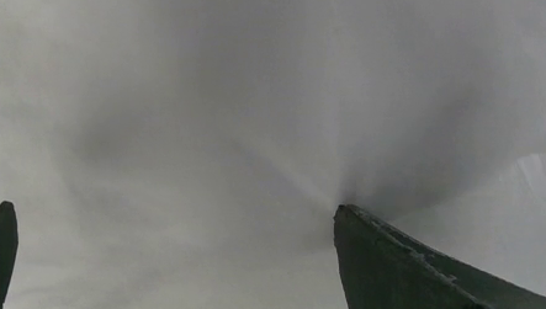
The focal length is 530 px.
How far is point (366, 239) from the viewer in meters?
0.128

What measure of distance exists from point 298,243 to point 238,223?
19 mm

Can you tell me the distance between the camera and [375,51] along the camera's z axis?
0.140 m

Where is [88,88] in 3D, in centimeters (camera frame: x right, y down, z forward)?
(-5.7, -2.0, 15.7)

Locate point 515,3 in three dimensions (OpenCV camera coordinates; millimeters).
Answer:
(55, -35, 132)

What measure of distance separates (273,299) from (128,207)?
0.055 meters

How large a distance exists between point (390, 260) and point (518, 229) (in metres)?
0.054

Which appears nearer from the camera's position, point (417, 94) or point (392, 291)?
point (392, 291)

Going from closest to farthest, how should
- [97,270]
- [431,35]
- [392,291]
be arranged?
[392,291] < [431,35] < [97,270]

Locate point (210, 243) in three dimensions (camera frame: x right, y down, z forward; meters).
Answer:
(-0.020, 0.028, 0.169)

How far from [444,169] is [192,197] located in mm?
72

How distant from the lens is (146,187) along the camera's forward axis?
16.6 centimetres

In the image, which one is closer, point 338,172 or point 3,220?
point 3,220

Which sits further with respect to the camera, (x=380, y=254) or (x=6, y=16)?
(x=6, y=16)

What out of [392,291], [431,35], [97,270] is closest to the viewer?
[392,291]

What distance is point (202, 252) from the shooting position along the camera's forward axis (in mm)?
171

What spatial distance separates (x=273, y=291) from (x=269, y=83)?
0.220ft

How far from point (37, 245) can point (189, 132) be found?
0.247ft

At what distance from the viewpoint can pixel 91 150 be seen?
164 mm

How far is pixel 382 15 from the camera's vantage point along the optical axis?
5.40 inches

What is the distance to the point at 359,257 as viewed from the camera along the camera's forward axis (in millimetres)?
133

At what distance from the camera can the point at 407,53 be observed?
140mm

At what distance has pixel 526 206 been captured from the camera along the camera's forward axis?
0.149 metres
